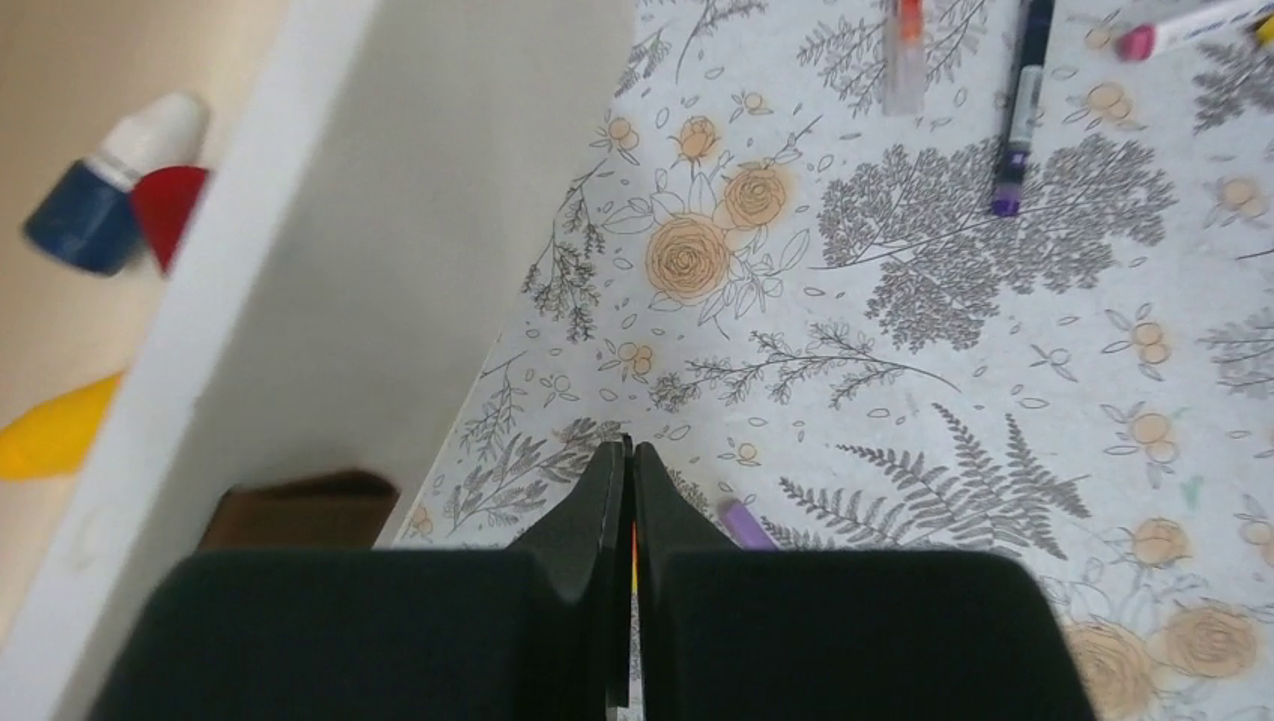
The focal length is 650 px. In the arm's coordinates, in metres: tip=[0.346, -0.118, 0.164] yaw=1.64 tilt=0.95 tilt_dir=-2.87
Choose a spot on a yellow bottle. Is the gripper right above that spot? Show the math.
Yellow bottle: at (45, 439)
Going straight down, the gripper lands at: (722, 425)
Offset right in the image ≈ -0.145 m
Offset up in the image ≈ 0.000 m
Image right, in the arm's axes = (cos(yaw), sin(yaw)) = (cos(1.64), sin(1.64)) = (-0.069, 0.998)
Image up, in the arm's axes = (-sin(yaw), cos(yaw)) = (-0.998, -0.069)
Move = offset right × image right + offset up × image up = -0.145 × (-0.069, 0.998) + 0.000 × (-0.998, -0.069) = (0.010, -0.145) m
New position = tip + move = (0.346, -0.118) + (0.010, -0.145) = (0.356, -0.263) m
Distance to move = √(0.010² + (-0.145)²) = 0.145 m
Lined up (within 0.02 m)? 0.145 ≥ 0.02, so no
